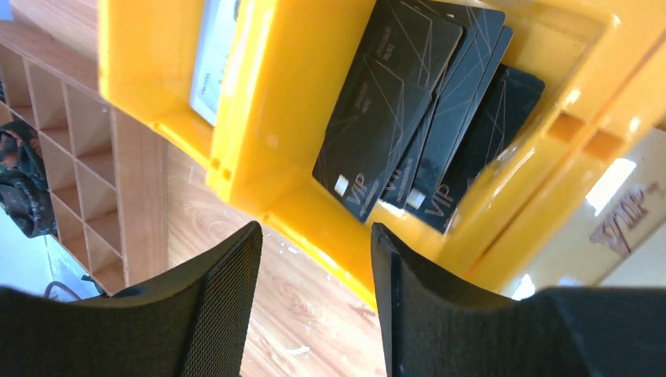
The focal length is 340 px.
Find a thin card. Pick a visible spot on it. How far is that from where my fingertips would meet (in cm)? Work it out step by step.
Where the fingertips would meet: pixel (316, 231), depth ~ 14.9 cm
Thin card: pixel (364, 147), depth ~ 19.4 cm
Forward = object depth - fingertip depth = 19.4 - 14.9 = 4.5 cm
Right of the fingertips ~ 2.6 cm
Down from the fingertips ~ -4.2 cm
Distance = sqrt(forward**2 + right**2 + down**2) = sqrt(4.5**2 + 2.6**2 + (-4.2)**2) = 6.7 cm
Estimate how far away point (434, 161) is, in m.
0.17
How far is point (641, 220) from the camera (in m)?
0.14
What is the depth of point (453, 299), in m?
0.07
